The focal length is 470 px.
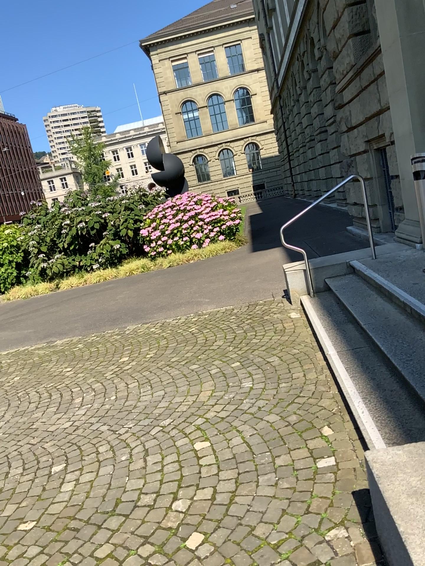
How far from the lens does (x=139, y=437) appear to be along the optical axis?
3.22 meters

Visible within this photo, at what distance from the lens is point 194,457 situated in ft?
9.34

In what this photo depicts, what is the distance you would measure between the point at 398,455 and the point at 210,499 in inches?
42.2

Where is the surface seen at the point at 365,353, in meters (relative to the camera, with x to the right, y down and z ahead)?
(1.16, 0.58, 3.57)

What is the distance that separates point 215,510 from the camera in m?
2.32

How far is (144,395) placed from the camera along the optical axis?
3.92 m

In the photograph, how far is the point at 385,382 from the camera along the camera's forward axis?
9.97 ft

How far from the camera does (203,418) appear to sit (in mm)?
3350

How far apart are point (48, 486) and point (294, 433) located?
1.52 metres

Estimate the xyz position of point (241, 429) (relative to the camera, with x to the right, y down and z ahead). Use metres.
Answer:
(0.19, 0.99, 3.08)

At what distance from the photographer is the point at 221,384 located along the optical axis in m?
3.87

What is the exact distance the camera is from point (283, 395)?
3.42 meters

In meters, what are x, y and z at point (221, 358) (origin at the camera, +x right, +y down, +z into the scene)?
(0.09, 0.77, 4.48)

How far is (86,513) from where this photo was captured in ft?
8.27

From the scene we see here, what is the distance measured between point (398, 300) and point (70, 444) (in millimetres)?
2832

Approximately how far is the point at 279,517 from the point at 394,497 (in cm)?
79
